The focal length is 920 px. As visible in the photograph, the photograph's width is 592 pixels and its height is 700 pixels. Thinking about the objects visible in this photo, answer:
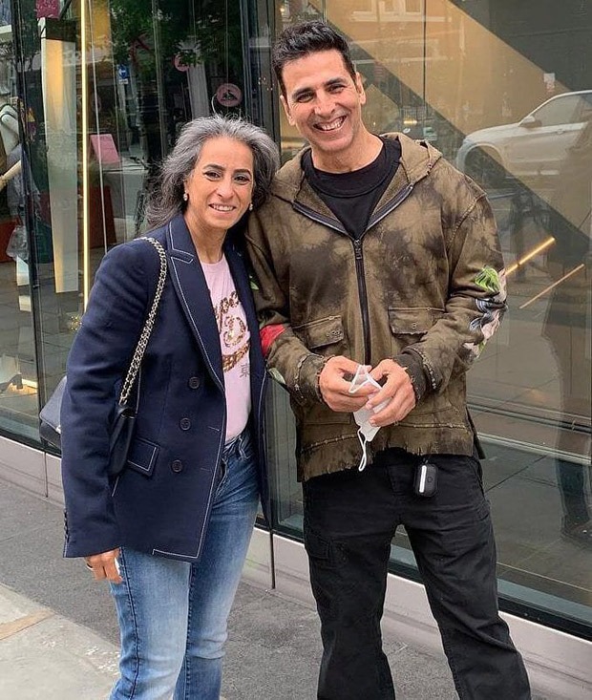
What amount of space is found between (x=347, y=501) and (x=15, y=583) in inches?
94.9

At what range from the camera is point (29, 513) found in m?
5.01

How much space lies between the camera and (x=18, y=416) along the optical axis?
18.3 ft

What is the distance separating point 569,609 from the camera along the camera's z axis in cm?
320

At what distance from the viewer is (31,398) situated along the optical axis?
18.2 ft

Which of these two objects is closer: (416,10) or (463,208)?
(463,208)

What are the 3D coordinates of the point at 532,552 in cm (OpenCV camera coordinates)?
(92, 79, 357)

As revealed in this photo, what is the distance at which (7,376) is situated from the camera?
5828mm

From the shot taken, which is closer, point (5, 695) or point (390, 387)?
point (390, 387)

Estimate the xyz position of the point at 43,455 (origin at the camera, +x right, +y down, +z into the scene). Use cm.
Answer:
(-143, 60, 520)

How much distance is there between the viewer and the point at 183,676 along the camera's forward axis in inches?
98.7

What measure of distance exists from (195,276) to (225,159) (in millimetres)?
294

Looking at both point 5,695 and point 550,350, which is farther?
point 550,350

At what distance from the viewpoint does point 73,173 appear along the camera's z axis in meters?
5.01

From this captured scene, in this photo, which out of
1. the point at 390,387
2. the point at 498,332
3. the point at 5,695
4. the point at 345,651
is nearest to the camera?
the point at 390,387

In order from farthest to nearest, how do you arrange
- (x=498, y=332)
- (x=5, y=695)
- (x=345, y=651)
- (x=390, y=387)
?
(x=498, y=332) > (x=5, y=695) > (x=345, y=651) > (x=390, y=387)

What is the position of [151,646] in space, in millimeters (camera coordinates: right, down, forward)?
(-355, 727, 2250)

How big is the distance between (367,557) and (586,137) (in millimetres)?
1954

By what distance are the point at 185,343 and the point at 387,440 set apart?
561 millimetres

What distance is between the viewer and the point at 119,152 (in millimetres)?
4652

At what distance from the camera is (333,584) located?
2381mm

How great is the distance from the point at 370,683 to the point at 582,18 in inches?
95.3

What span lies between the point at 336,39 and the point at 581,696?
226cm
